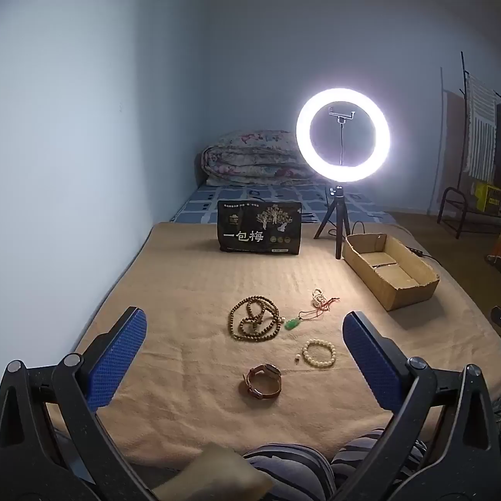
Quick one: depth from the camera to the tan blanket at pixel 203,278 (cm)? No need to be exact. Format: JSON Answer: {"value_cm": 58}
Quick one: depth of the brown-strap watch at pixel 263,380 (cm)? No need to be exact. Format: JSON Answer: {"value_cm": 33}
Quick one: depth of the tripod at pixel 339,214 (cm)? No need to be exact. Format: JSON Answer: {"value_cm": 65}
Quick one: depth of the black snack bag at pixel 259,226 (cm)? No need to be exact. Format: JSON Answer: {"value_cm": 67}
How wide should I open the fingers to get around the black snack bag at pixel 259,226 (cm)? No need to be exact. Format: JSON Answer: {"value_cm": 15}
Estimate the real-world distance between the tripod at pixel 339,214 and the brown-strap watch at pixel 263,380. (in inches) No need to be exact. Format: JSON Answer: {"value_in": 20}
